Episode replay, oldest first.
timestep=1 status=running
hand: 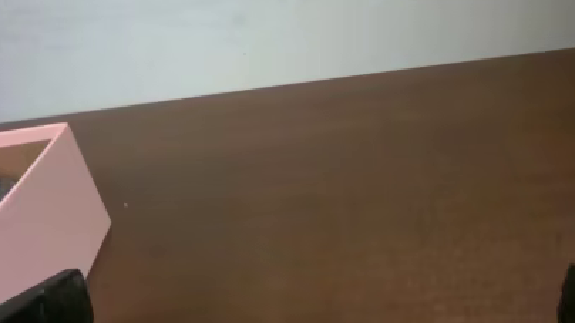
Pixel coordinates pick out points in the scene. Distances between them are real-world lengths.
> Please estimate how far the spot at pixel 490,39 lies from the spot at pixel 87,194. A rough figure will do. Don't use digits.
Five hundred seven millimetres
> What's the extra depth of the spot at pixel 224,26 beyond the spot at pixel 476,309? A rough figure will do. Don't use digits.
Two hundred ninety-nine millimetres
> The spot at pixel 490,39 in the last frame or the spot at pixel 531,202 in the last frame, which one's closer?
The spot at pixel 531,202 in the last frame
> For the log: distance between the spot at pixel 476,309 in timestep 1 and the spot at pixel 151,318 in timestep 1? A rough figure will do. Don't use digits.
Two hundred fourteen millimetres
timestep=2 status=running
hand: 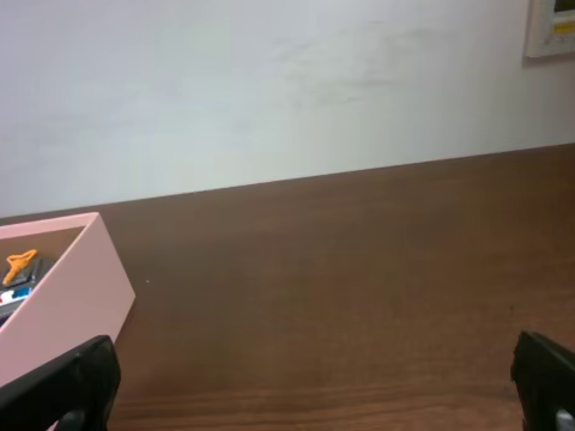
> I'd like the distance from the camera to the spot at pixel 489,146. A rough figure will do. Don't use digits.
Six hundred ten millimetres
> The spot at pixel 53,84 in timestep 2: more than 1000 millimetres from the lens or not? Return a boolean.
False
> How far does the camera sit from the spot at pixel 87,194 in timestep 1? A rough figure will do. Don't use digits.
Three hundred eighty-nine millimetres
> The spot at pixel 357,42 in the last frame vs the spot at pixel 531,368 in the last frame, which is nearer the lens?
The spot at pixel 531,368 in the last frame
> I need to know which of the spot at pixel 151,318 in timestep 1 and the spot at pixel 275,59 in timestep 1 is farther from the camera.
The spot at pixel 275,59 in timestep 1
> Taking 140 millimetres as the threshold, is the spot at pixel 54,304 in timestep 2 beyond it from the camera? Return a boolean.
True
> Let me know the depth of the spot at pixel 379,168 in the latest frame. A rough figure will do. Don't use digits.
Six hundred twenty-one millimetres
